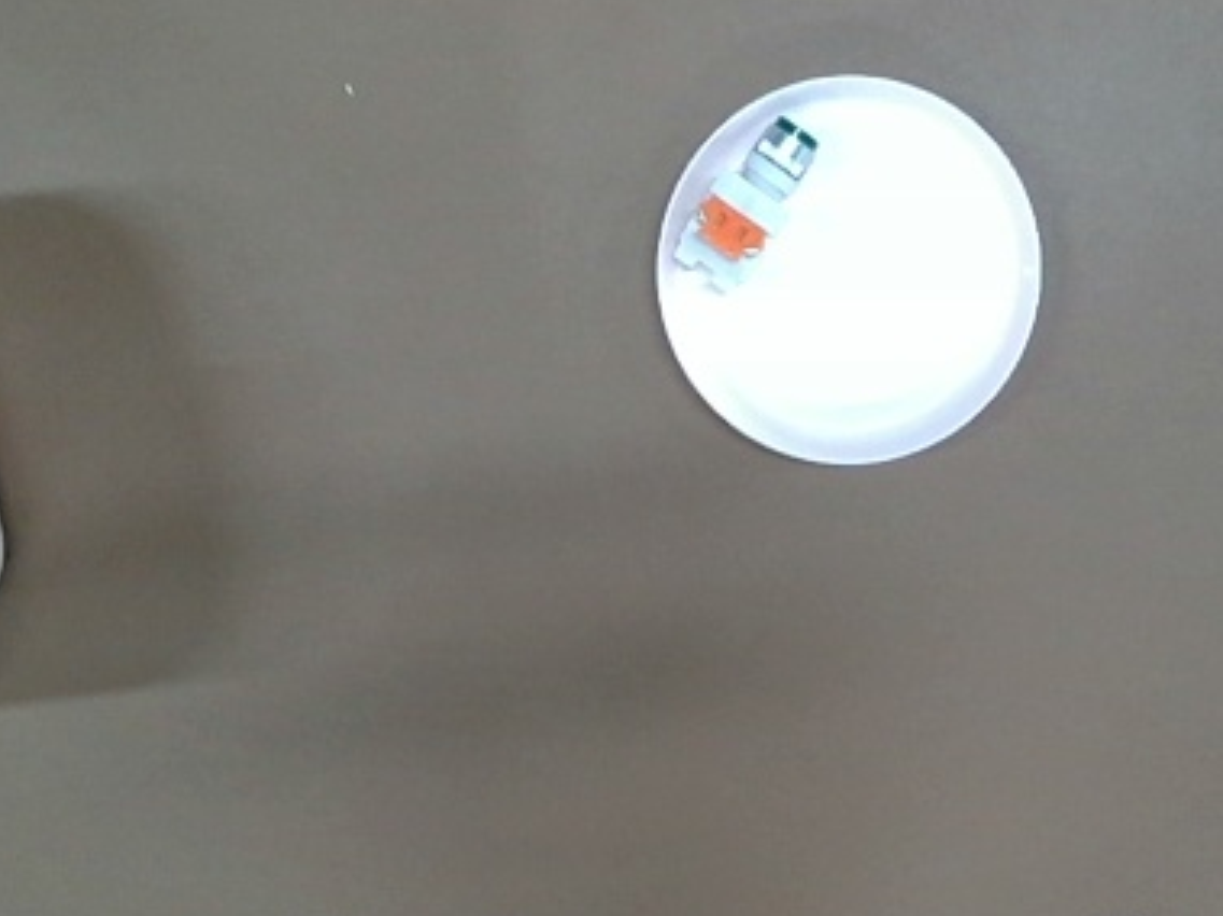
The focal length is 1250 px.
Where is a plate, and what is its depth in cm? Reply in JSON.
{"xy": [892, 333], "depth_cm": 61.4}
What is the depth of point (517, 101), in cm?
60.4
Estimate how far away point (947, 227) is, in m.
0.604
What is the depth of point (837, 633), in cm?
64.7
